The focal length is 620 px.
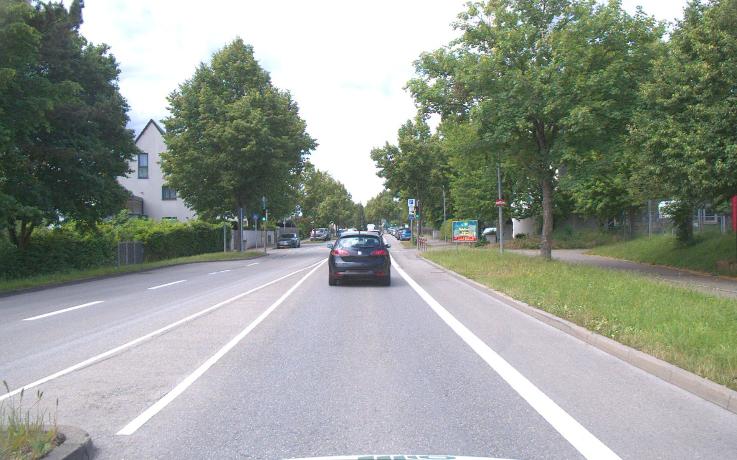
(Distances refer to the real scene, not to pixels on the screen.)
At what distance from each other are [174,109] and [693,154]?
96.8 ft

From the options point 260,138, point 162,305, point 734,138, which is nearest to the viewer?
point 162,305

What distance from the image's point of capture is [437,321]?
10.4 metres

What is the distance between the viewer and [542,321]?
10.6 m

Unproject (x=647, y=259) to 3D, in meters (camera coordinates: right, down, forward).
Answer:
(12.50, 1.44, 28.36)

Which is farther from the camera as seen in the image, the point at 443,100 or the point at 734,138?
the point at 443,100

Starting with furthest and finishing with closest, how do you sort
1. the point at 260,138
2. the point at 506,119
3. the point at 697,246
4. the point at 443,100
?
the point at 260,138
the point at 697,246
the point at 443,100
the point at 506,119

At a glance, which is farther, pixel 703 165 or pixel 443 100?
pixel 443 100

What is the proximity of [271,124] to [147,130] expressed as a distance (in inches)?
901

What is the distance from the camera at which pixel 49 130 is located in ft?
85.4

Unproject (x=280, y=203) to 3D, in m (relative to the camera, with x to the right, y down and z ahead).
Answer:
(-9.51, -2.17, 63.00)

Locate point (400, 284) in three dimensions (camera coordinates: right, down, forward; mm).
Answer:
(705, 1527, 17098)

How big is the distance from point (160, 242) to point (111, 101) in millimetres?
18887

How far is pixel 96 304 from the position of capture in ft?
44.3

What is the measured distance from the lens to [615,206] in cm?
3589

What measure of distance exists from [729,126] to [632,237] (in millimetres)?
19391

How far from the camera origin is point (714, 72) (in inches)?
682

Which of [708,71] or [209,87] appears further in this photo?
[209,87]

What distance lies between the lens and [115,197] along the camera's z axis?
2894 centimetres

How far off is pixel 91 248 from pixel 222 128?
9.63 metres

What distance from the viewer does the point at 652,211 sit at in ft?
110

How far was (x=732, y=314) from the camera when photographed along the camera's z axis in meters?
8.92

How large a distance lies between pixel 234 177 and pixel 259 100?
4809mm
